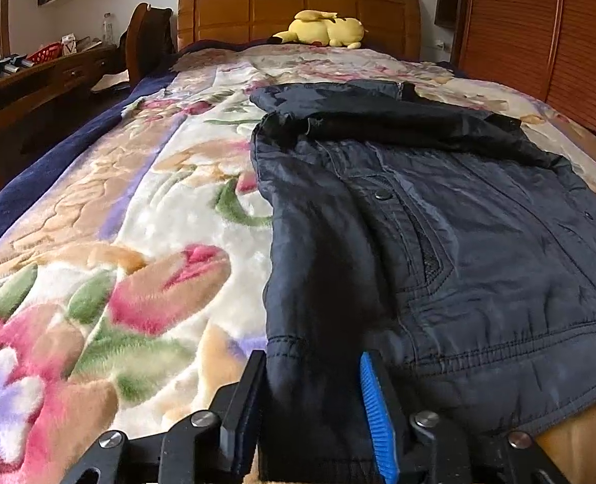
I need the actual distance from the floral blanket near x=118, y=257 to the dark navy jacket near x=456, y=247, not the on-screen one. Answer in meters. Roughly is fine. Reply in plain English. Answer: Measured in 3D, the distance from the floral blanket near x=118, y=257 to the dark navy jacket near x=456, y=247 is 0.23 m.
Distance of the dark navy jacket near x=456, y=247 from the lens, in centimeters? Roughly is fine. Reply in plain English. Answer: In camera coordinates, the dark navy jacket near x=456, y=247 has a depth of 19 cm.
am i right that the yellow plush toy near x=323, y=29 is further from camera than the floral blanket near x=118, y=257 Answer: Yes.
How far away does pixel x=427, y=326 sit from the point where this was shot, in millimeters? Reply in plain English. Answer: The z-distance from the camera to pixel x=427, y=326 is 137 mm.
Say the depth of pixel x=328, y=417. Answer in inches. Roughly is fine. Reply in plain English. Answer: Seen from the camera, pixel x=328, y=417 lies at a depth of 4 in.
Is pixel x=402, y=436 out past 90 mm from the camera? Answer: No.
